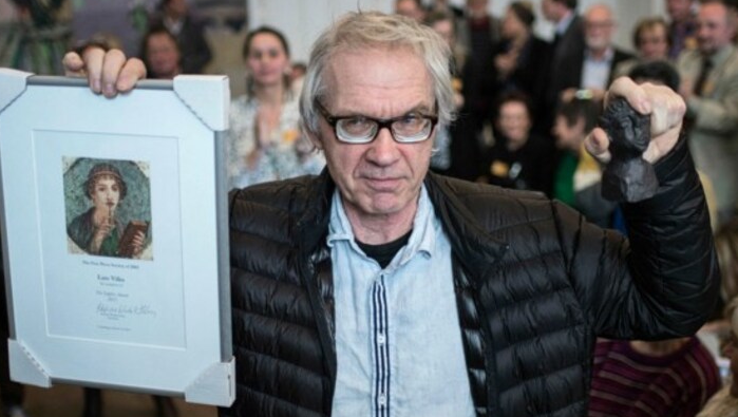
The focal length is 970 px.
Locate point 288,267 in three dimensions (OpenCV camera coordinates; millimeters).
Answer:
(-149, 109, 1803)

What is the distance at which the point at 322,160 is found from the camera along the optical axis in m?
4.32

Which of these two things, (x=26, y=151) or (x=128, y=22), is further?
(x=128, y=22)

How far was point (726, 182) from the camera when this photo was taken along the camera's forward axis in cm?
537

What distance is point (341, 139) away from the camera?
1.70 metres

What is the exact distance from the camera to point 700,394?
9.35ft

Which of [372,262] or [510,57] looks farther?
[510,57]

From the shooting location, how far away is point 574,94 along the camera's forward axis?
512cm

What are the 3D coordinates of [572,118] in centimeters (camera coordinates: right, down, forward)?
(102, -45, 487)

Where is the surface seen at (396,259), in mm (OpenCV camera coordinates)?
(51, 93, 1789)

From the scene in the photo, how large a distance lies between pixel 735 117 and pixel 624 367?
275 cm

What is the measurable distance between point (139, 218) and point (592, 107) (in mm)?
3599

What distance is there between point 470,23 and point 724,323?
563cm

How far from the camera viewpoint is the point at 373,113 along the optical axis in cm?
167

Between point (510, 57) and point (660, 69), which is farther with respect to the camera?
point (510, 57)

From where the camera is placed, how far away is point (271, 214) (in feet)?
6.16

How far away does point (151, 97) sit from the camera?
1.63m

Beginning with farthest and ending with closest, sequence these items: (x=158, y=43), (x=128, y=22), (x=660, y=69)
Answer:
(x=128, y=22), (x=158, y=43), (x=660, y=69)

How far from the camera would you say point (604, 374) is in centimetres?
296

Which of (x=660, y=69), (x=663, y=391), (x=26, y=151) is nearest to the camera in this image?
(x=26, y=151)

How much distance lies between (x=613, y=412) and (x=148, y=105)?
187 cm

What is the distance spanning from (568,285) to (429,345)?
28cm

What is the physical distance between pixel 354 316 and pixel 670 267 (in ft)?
1.85
